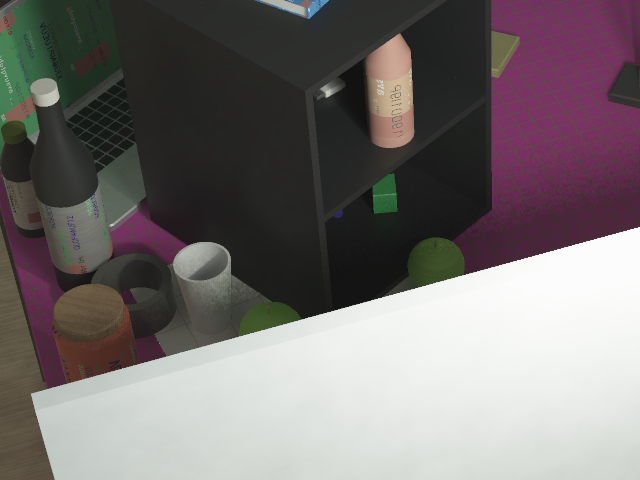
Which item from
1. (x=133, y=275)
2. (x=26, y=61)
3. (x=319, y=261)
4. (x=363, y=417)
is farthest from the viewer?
(x=26, y=61)

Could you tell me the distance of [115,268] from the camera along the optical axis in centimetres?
207.7

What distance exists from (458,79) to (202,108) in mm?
322

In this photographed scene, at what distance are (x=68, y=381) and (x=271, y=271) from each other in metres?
0.278

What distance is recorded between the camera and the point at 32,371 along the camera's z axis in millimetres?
3014

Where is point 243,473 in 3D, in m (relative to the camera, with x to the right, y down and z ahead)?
(-0.070, 0.214, 1.567)

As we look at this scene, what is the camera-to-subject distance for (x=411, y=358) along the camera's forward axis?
1.532 meters

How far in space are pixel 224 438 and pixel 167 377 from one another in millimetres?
105

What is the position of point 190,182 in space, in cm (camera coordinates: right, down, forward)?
(-15.6, -6.9, 206.0)

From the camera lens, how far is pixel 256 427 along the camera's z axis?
5.019 ft

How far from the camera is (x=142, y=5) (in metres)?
1.909

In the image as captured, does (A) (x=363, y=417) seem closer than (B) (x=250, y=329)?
Yes

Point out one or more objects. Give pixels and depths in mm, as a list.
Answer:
- USB stick (329, 88): 2043 mm
- jar (93, 332): 1856 mm

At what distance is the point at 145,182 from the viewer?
2148 millimetres

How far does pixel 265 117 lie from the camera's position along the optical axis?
185.0 centimetres

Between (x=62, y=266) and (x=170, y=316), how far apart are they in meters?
0.147

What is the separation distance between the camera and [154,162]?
2100mm

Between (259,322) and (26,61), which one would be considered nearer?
(259,322)
